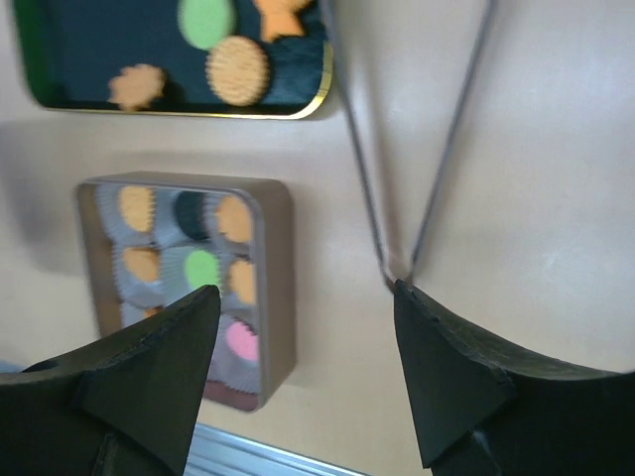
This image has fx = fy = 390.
Moving the orange flower cookie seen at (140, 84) which way, left or right, would make it more off-centre in the picture?
A) right
B) left
=> B
Swiping the orange flower cookie away from the gripper: left or right, from the camera's view?
A) right
B) left
=> B
